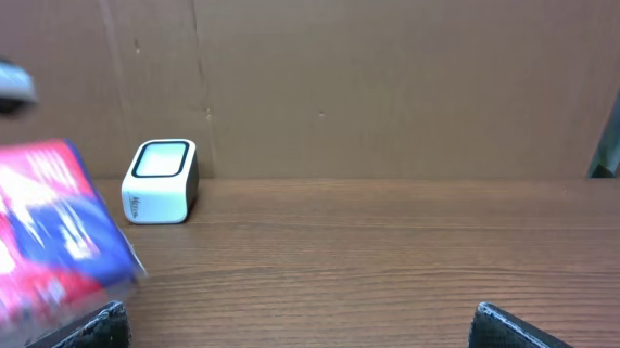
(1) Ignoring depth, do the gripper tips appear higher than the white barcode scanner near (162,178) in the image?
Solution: No.
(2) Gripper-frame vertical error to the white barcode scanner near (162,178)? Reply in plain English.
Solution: You'd move 116 mm down.
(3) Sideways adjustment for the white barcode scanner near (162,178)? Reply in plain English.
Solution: I'd say 193 mm to the left.
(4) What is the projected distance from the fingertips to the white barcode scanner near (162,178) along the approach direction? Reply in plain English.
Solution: 385 mm more.
